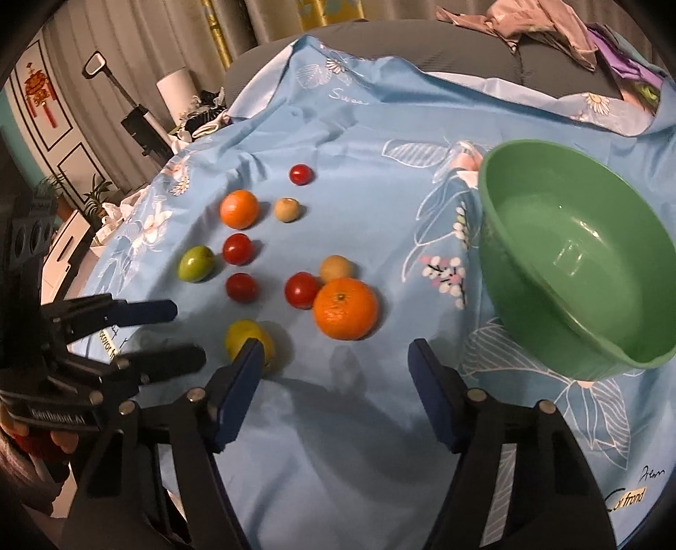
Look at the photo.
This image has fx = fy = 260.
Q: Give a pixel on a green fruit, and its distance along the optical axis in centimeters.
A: <196, 262>, 23 centimetres
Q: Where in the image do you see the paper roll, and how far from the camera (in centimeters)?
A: <177, 97>, 80 centimetres
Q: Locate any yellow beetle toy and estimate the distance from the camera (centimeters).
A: not visible
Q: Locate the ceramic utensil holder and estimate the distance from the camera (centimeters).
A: not in view
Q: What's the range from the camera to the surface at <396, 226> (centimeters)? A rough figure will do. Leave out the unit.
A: 23
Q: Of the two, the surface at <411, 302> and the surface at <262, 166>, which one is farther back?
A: surface at <262, 166>
